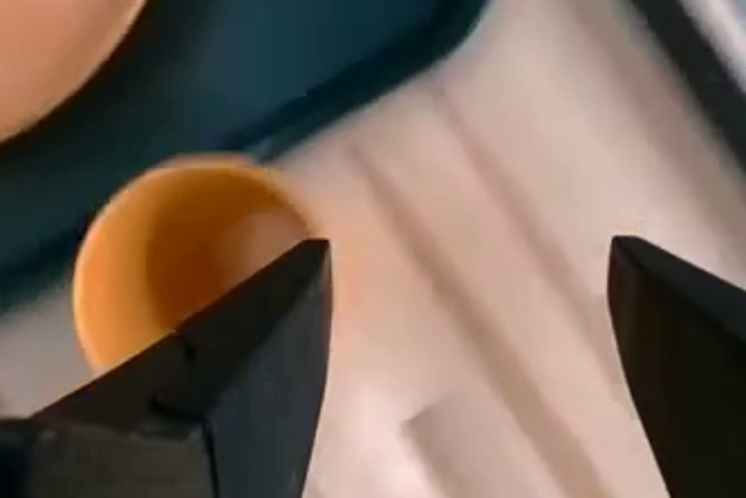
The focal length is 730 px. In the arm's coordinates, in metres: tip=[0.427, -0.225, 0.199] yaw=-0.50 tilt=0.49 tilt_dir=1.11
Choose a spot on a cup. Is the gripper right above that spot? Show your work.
Cup: at (178, 252)
Spot straight below the gripper: (439, 251)
Offset right in the picture ~ -0.110 m
Offset up in the picture ~ -0.001 m
Picture right, in the arm's axes = (cos(yaw), sin(yaw)) = (cos(-0.50), sin(-0.50)) = (0.878, -0.479)
Picture up, in the arm's axes = (-sin(yaw), cos(yaw)) = (0.479, 0.878)
Move = offset right * picture right + offset up * picture up = -0.110 * (0.878, -0.479) + (-0.001) * (0.479, 0.878) = (-0.097, 0.052) m
Goal = tip + move = (0.427, -0.225) + (-0.097, 0.052) = (0.330, -0.173) m
Length of the move = sqrt((-0.097)**2 + 0.052**2) = 0.110 m
Lined up (within 0.02 m)? 0.110 >= 0.02, so no
